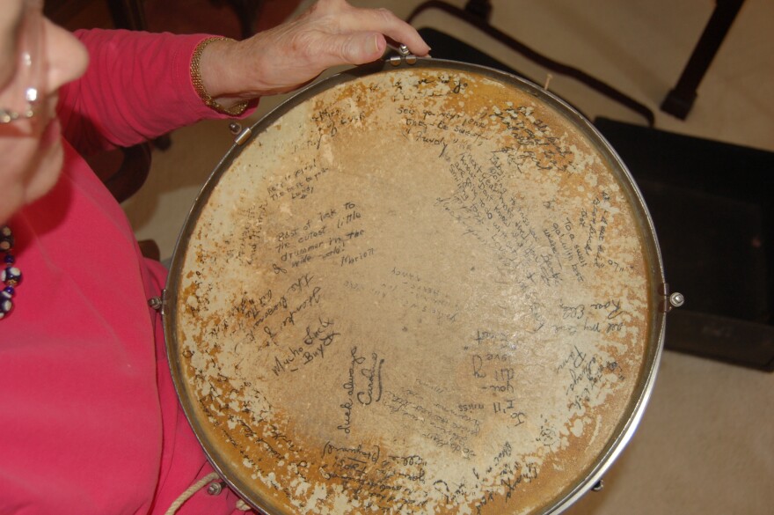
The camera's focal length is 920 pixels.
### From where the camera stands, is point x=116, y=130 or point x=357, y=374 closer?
point x=357, y=374

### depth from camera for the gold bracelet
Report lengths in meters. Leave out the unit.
0.714

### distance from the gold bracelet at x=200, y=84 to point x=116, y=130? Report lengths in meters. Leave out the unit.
0.095

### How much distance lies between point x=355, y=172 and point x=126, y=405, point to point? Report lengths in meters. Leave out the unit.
0.232

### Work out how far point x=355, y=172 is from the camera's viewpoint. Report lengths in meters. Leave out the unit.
0.675

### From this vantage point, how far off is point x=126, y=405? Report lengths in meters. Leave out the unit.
0.641

